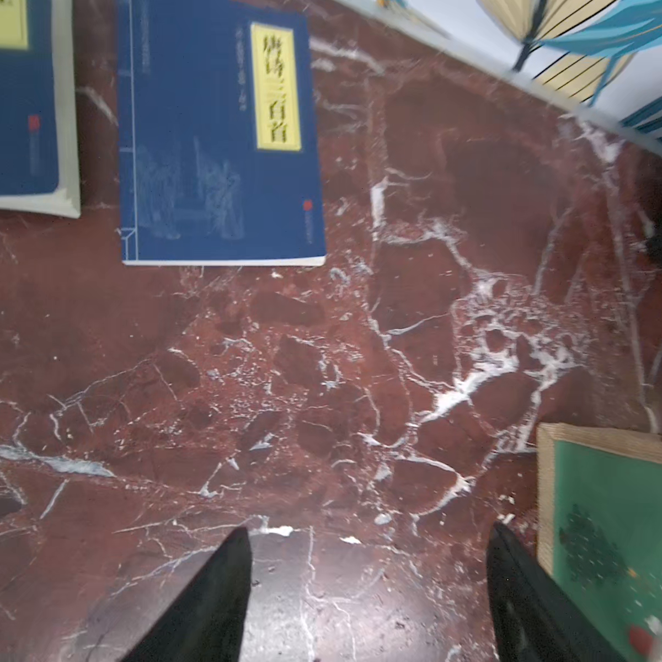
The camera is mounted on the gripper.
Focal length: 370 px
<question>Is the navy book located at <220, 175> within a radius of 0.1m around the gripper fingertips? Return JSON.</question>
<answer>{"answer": false}</answer>
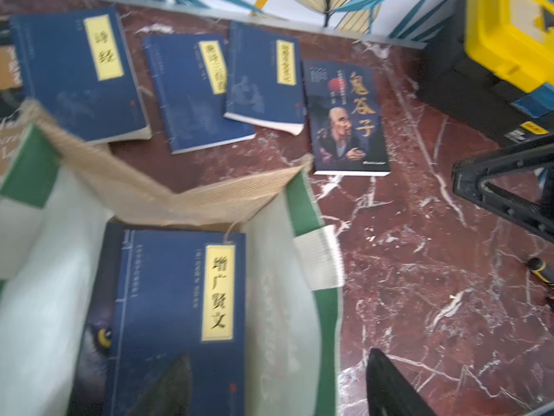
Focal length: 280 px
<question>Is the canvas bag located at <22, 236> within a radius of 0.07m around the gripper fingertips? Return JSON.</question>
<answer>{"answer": false}</answer>
